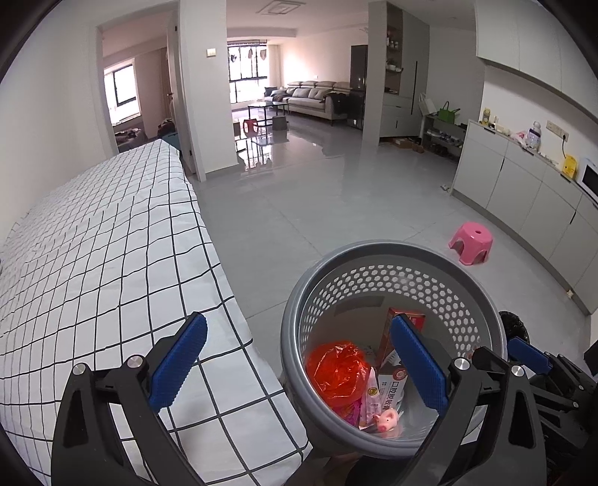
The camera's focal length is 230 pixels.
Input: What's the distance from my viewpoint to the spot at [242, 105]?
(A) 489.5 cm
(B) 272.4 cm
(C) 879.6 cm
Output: (A) 489.5 cm
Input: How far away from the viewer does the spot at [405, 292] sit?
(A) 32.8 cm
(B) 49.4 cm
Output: (A) 32.8 cm
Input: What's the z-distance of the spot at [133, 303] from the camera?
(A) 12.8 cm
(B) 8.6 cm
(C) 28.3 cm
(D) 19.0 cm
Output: (D) 19.0 cm
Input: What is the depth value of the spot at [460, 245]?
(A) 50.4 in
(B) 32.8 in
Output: (A) 50.4 in
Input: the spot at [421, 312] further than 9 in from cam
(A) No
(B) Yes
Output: (B) Yes
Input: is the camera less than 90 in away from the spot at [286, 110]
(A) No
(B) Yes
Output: (A) No
